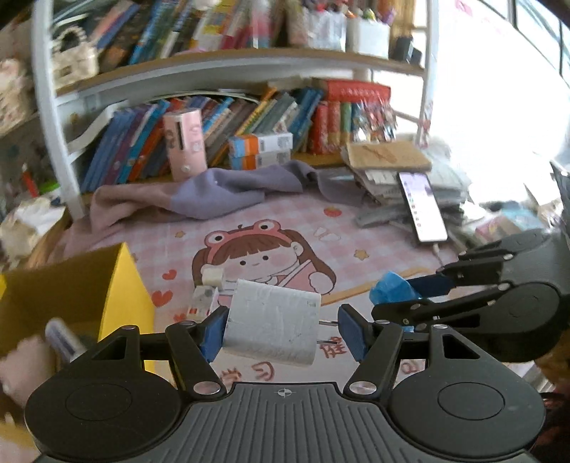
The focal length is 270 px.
The surface at (384, 61) is it farther from camera than the surface at (480, 235)?

Yes

The surface at (509, 284) is it farther from camera than the surface at (138, 286)?

No

The surface at (182, 239) is it farther from camera than the surface at (437, 115)?

No

What distance is there between the surface at (509, 284) and the surface at (384, 61)? (in inches) Number only.

24.6

So how far away from us is the surface at (326, 78) in this picture? (in inches) Number only.

25.9

Measure the surface at (437, 115) to the surface at (138, 286), straight line. (in inches) Number only.

49.5

Quick check: how far is the surface at (326, 78) from the surface at (182, 239)? (in inches) Number only.

23.6

